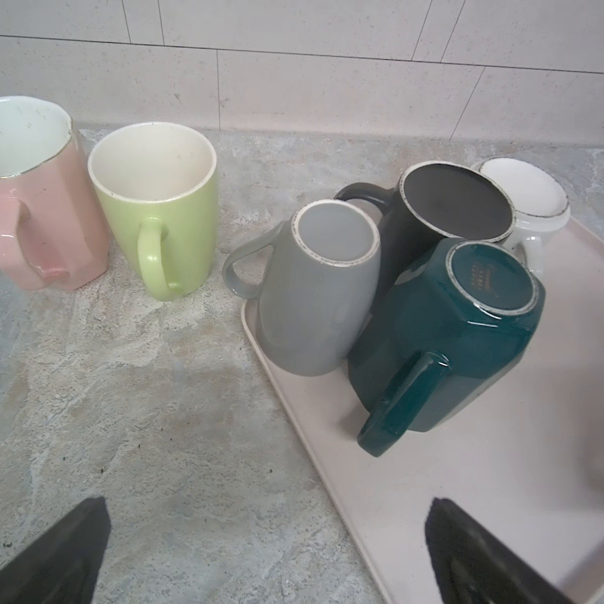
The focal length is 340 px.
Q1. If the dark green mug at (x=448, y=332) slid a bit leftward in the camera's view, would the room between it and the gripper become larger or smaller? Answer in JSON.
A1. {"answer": "smaller"}

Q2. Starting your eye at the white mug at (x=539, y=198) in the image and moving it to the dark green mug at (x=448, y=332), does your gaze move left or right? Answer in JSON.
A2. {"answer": "left"}

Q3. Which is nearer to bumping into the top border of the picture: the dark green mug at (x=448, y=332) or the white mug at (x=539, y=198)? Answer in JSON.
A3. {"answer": "the white mug"}

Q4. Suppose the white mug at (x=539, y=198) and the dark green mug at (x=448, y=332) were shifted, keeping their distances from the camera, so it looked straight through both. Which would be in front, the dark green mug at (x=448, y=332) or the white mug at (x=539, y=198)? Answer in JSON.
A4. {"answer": "the dark green mug"}

